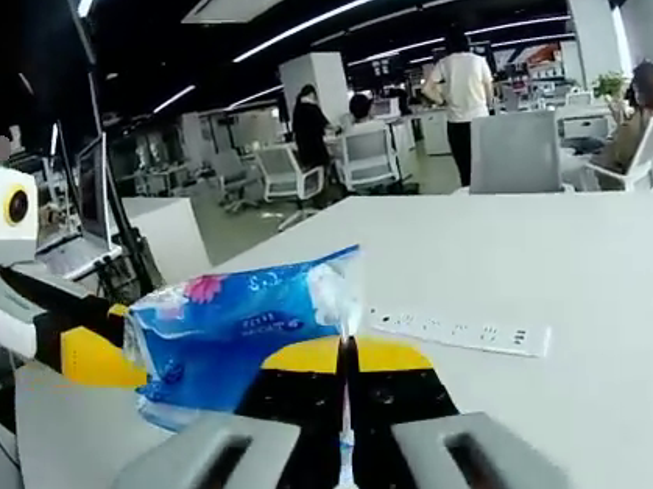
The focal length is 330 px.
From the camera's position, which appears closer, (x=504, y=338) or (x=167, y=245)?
(x=504, y=338)

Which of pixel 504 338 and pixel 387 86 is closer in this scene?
pixel 504 338

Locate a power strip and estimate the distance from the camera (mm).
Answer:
[454, 330], 416 mm

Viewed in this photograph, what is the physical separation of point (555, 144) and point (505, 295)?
1.172 m

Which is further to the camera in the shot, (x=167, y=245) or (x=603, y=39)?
(x=603, y=39)

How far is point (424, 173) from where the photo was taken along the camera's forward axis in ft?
14.836

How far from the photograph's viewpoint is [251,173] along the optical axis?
4.986 m

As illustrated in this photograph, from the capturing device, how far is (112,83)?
14.122ft

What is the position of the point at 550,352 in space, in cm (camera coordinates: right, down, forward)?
(26.2, 14.4, 31.3)

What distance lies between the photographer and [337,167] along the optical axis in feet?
10.695

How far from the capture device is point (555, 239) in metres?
0.534

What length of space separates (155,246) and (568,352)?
2.110m

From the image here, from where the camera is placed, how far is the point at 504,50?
450.2 cm

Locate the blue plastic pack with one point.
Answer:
(240, 330)

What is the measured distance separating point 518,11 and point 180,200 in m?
6.044

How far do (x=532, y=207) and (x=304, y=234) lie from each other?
0.618 m

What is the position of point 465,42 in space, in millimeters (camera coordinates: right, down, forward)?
(1179, -1656, 2205)

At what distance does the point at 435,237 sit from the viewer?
0.711m

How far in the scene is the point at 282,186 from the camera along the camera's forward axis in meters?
3.273
